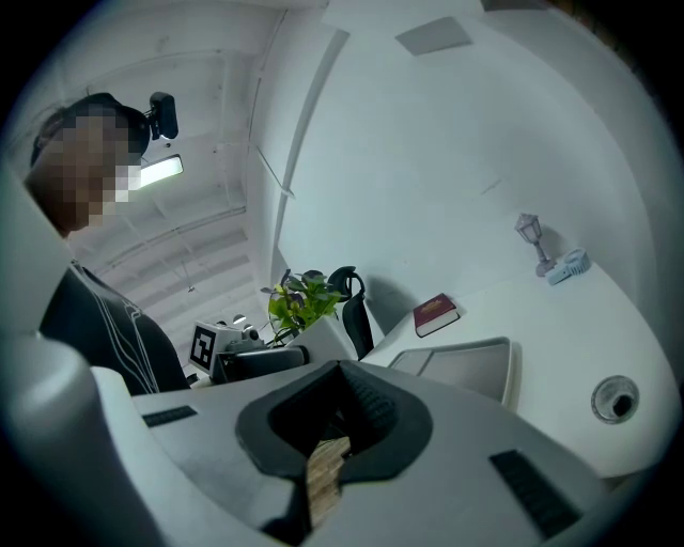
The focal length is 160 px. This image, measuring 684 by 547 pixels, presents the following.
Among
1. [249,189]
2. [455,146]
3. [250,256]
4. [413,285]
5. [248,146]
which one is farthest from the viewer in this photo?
[250,256]

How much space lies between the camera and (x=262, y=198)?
1.739 metres

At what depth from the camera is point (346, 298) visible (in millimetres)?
792

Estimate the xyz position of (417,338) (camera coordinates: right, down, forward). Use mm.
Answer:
(261, 222, 515)

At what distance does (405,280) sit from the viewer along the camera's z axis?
773mm

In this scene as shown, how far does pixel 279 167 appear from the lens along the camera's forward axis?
117.0 cm

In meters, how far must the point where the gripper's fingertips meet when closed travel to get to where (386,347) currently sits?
0.571

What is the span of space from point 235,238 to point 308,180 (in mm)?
3081

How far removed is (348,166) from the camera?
2.465ft

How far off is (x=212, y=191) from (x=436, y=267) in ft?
10.088

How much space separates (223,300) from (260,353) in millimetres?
5370

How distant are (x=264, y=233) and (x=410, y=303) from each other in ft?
7.051

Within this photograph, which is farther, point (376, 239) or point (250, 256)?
point (250, 256)

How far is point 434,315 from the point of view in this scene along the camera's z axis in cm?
49.9

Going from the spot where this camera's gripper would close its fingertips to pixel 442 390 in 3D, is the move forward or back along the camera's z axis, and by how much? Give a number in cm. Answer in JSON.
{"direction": "back", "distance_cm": 4.3}

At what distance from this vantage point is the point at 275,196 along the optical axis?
56.12 inches

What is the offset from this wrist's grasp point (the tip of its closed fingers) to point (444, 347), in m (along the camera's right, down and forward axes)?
(0.258, 0.128, 0.235)

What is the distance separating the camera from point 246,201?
7.843ft

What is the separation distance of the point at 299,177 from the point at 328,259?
0.675 m

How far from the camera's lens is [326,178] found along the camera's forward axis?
2.991 feet

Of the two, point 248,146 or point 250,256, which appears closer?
point 248,146

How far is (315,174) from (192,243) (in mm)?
3250

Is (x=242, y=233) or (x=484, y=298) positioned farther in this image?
(x=242, y=233)

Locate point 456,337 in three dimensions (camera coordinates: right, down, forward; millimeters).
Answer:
(316, 173, 378)

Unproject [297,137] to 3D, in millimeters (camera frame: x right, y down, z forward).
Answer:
(-308, -941, 888)

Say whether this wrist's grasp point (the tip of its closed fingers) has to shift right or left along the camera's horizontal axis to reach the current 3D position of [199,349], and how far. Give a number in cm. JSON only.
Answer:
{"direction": "left", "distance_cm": 18.6}

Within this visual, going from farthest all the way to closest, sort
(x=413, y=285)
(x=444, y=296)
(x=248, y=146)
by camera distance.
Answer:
(x=248, y=146) > (x=413, y=285) > (x=444, y=296)
